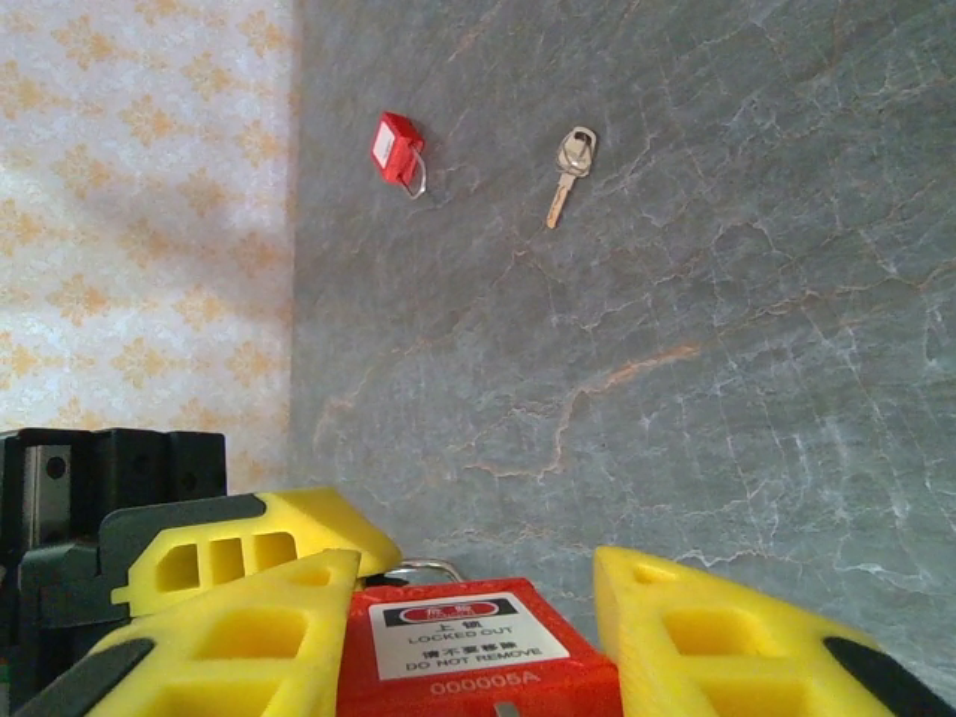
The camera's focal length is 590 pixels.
Suppose the small metal key located at (575, 153) stays put and the gripper edges left from the camera's view. Does the gap between them shrink? Return JSON.
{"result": "no"}

Which direction, right or left in the image, do you nudge the red padlock located at (396, 145) to move it farther from the small metal key located at (575, 153)? Return JSON.
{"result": "left"}

